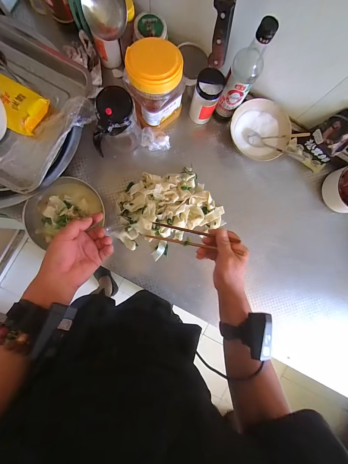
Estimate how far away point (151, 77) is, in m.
0.438
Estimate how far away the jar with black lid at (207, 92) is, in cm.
52.8
